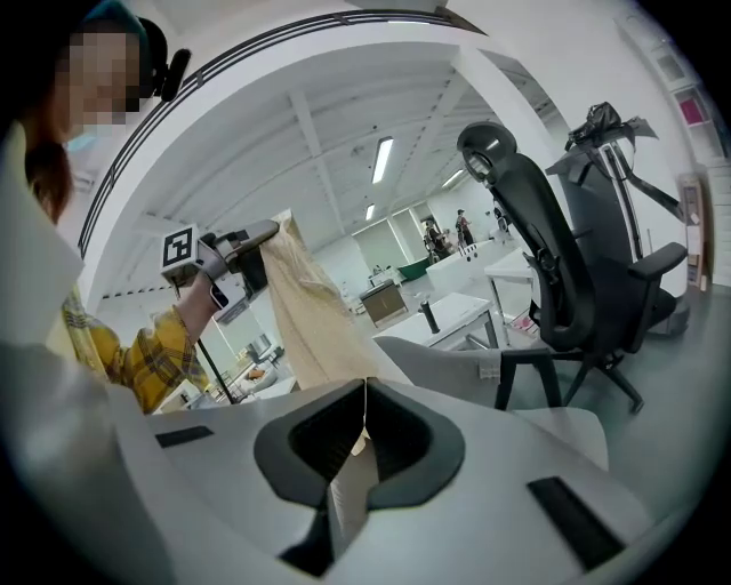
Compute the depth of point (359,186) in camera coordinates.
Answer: 3.347 m
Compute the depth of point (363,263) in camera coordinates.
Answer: 5.047 m
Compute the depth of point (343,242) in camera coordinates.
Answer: 4.978 m
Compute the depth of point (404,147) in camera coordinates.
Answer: 2.563 m
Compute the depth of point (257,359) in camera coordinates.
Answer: 3.943 m
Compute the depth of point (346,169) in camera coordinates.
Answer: 2.545 m
